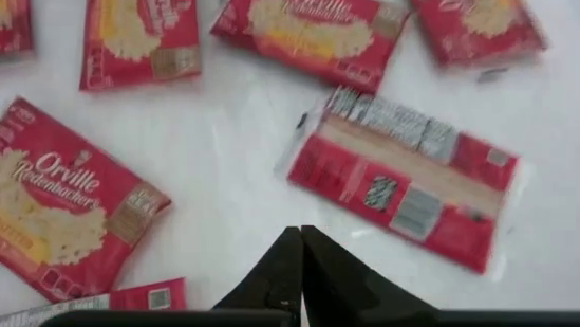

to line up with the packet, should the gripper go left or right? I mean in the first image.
left
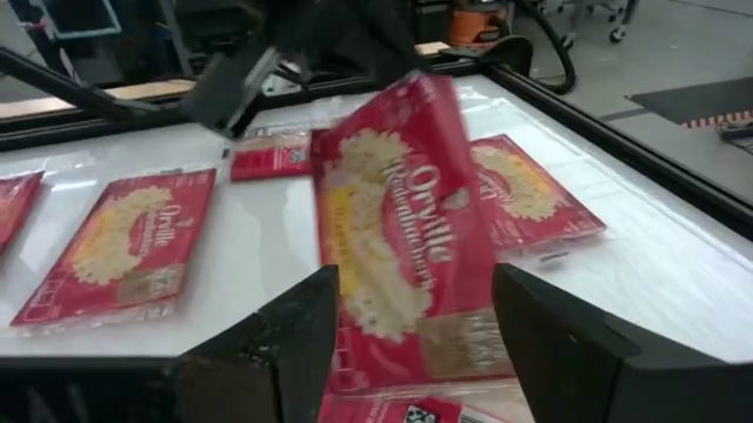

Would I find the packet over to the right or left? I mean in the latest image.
right
